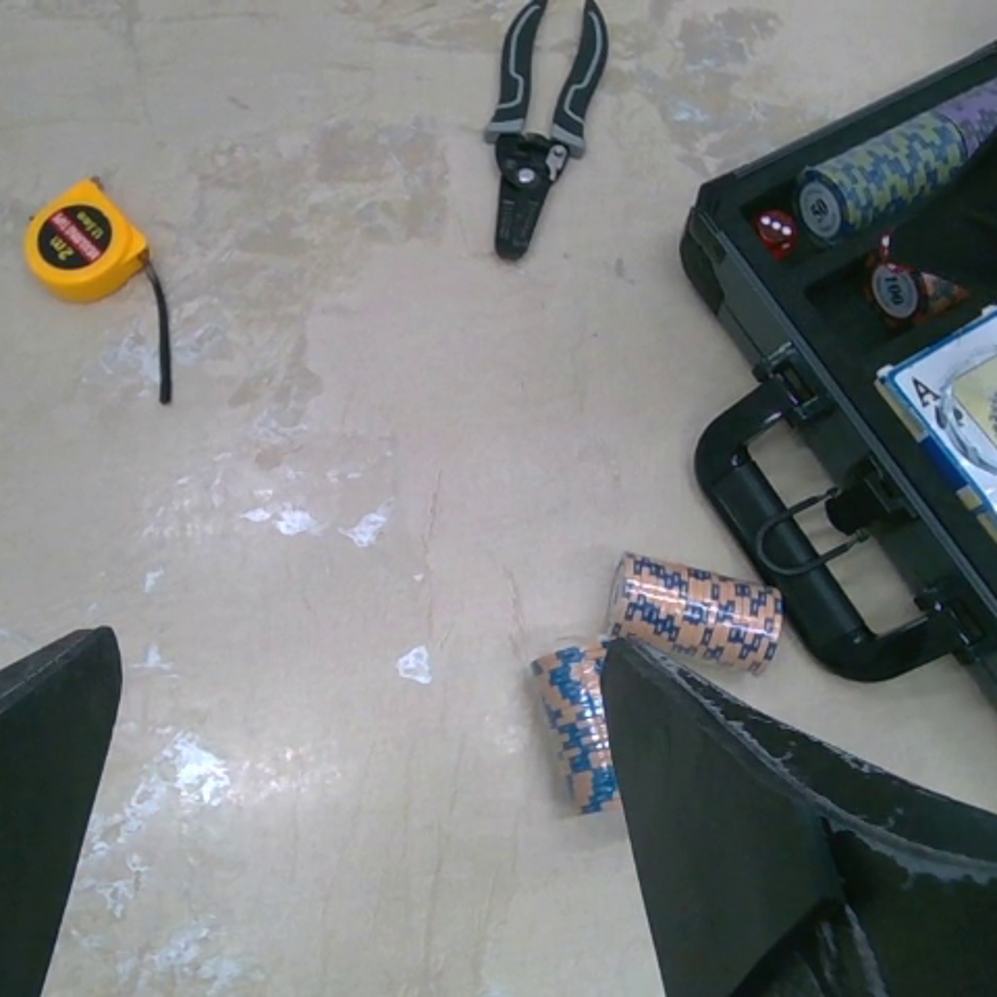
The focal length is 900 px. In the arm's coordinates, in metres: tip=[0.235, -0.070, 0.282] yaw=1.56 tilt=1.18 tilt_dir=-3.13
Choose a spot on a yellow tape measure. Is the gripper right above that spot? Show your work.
Yellow tape measure: pixel (84, 239)
Spot straight below the gripper: (418, 755)
Error right in the picture ≈ -0.175 m
Error up in the picture ≈ 0.260 m
Picture right, in the arm's axes = (cos(yaw), sin(yaw)) = (cos(1.56), sin(1.56)) = (0.011, 1.000)
Picture up, in the arm's axes = (-sin(yaw), cos(yaw)) = (-1.000, 0.011)
Move = error right * picture right + error up * picture up = -0.175 * (0.011, 1.000) + 0.260 * (-1.000, 0.011) = (-0.262, -0.172) m
Target = tip + move = (0.235, -0.070) + (-0.262, -0.172) = (-0.027, -0.242) m
Length of the move = sqrt((-0.262)^2 + (-0.172)^2) = 0.313 m
Lined up (within 0.02 m)? 0.313 >= 0.02, so no
